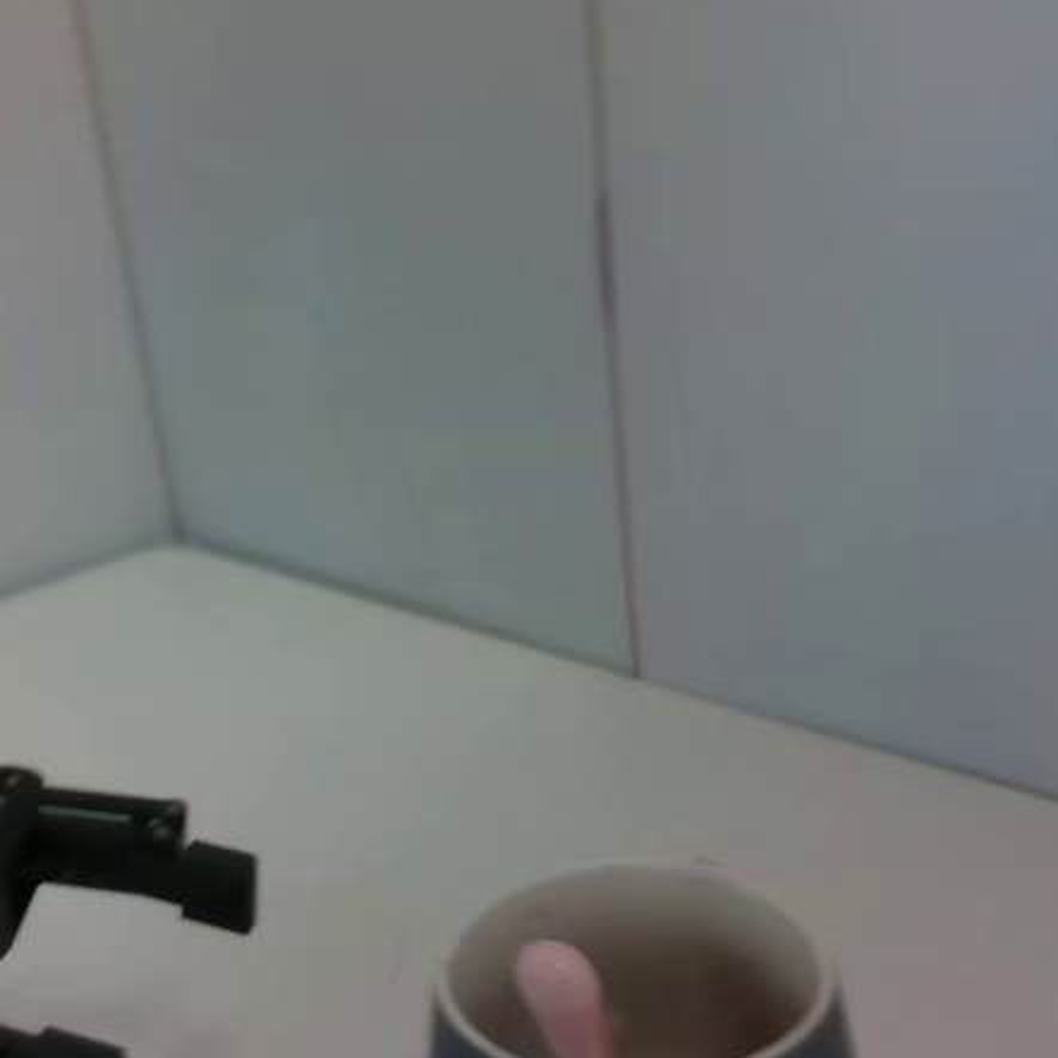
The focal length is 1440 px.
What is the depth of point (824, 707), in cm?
55.9
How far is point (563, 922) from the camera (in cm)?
32.4
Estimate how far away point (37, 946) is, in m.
0.491
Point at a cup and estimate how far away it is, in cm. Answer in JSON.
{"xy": [649, 1018], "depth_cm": 32.0}
